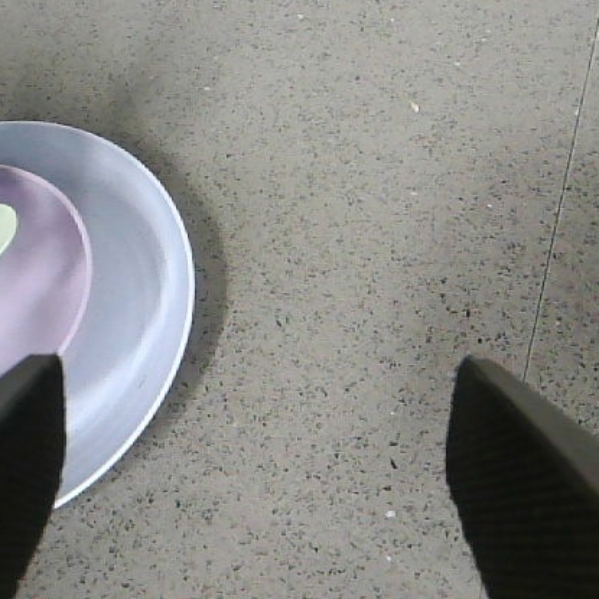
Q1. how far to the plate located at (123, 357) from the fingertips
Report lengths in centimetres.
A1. 24.8 centimetres

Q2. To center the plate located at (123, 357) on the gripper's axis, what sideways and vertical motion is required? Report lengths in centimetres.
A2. 6.7 centimetres left / 11.6 centimetres down

